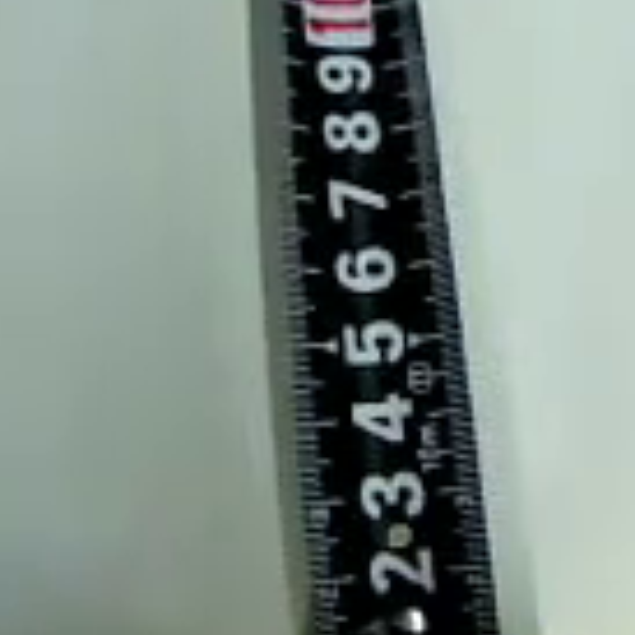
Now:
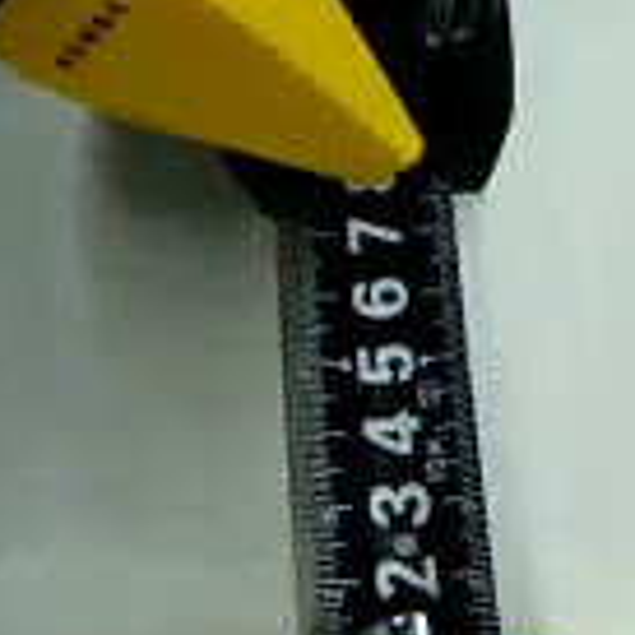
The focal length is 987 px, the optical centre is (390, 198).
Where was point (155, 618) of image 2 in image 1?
out of view
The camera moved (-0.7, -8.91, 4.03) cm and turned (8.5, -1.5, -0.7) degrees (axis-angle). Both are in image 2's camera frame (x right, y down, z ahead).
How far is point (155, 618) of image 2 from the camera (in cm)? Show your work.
In image 1: out of view, so can't triangulate
Estimated depth ≈ 13.2 cm
